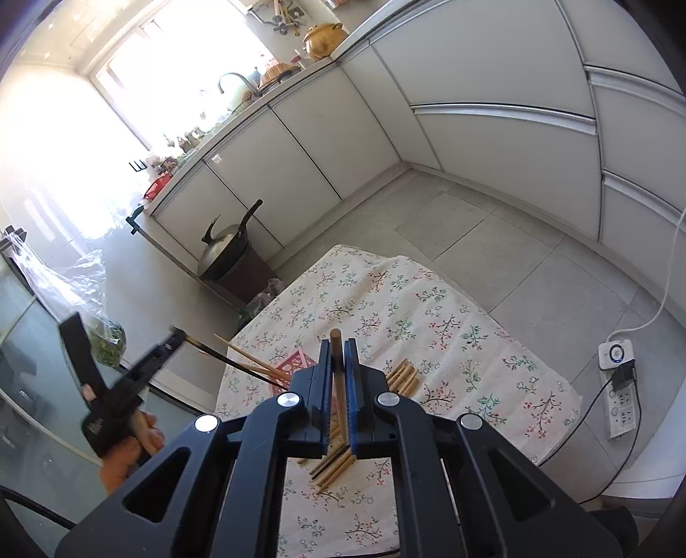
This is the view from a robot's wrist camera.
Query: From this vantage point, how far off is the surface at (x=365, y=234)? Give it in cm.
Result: 120.0 centimeters
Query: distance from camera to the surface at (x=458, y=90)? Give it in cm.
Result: 53.6 centimeters
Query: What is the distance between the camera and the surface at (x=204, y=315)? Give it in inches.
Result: 41.9 inches
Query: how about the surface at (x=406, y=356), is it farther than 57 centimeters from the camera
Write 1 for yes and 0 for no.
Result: 0
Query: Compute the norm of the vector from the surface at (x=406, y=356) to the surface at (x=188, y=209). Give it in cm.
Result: 123.0 centimeters
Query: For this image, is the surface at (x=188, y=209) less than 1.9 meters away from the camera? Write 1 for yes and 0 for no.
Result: 1
